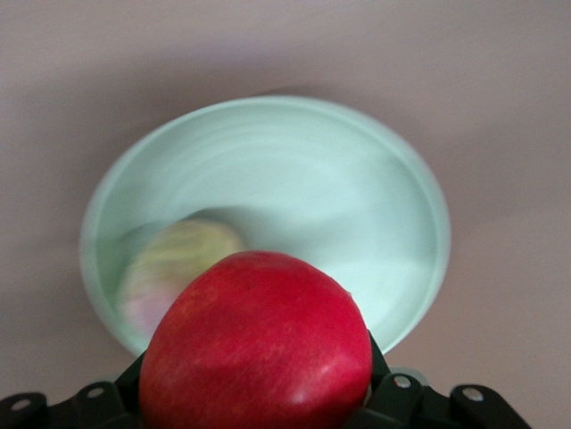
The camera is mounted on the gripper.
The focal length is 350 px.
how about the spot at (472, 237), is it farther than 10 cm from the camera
Yes.

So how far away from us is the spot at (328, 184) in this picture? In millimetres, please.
About 214 mm.

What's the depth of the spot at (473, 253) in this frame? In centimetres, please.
About 25 cm.

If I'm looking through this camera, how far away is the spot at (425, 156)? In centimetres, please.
About 22 cm.

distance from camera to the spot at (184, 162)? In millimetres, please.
About 199 mm.

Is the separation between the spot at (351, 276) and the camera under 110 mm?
No.

